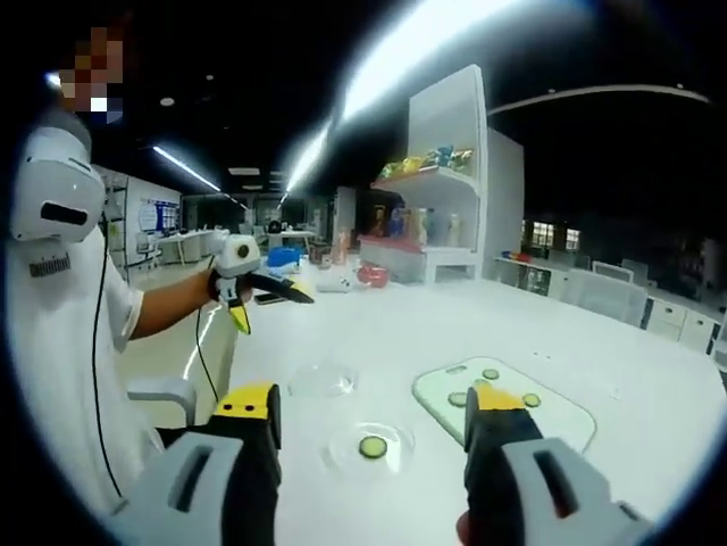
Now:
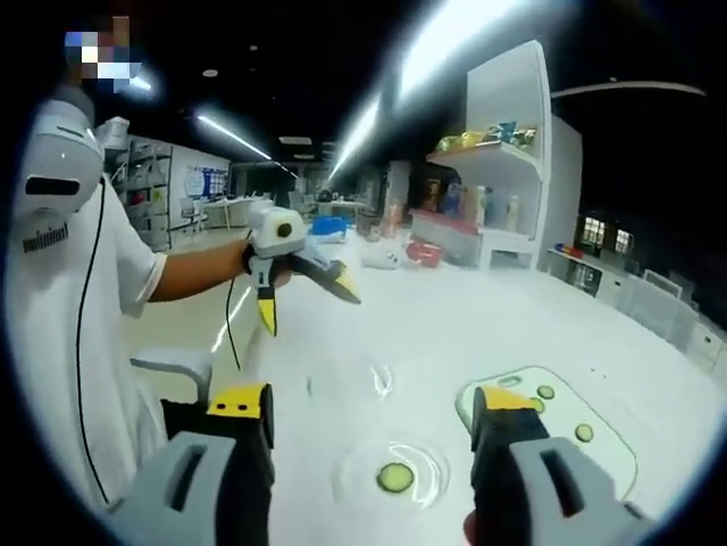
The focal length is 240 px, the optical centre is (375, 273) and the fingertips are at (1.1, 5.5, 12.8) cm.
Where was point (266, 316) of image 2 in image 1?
[239, 319]
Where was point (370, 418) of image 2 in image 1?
[343, 406]
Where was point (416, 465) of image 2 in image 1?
[386, 436]
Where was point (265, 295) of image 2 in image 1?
[235, 304]
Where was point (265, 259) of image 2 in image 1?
[229, 279]
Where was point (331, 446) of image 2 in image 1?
[315, 431]
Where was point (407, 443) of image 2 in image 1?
[376, 421]
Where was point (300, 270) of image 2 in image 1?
[259, 286]
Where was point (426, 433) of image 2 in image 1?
[390, 413]
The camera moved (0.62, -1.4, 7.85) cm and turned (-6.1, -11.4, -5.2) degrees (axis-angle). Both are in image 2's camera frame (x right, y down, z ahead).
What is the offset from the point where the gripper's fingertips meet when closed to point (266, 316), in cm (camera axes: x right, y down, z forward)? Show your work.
In image 1: (239, 319)
Lens distortion: too large to triangulate
Depth ≈ 25.3 cm
Right of the camera ≈ -12.6 cm
Down from the camera ≈ 5.0 cm
Offset = (right, down, depth) - fingertips = (-12.6, 5.0, 25.3) - (1.1, 5.5, 12.8) = (-13.7, -0.5, 12.5) cm
Would closing now pinch that exact spot? no
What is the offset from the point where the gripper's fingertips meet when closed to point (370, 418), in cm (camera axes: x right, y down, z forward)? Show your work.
In image 1: (343, 406)
Lens distortion: noticeable, but triangulation still works here
Without the rotation = (343, 406) rotated by (6.1, 11.4, 5.2) degrees = (381, 372)
Parallax in y = 372 - 418 = -46 px
Pixels from centre = 372 - 273 = 99 px
Depth = (focal length * move down - pixels from centre * move ahead) / parallax = (240 * (-1.4) - 99 * 7.85) / (-46) = (-336 - 777.15) / (-46) = -1113.15 / (-46) = 24.2 cm
Right of the camera ≈ -0.6 cm
Down from the camera ≈ 16.8 cm
Offset = (right, down, depth) - fingertips = (-0.6, 16.8, 24.2) - (1.1, 5.5, 12.8) = (-1.7, 11.3, 11.4) cm
Would closing now pinch that exact spot? no
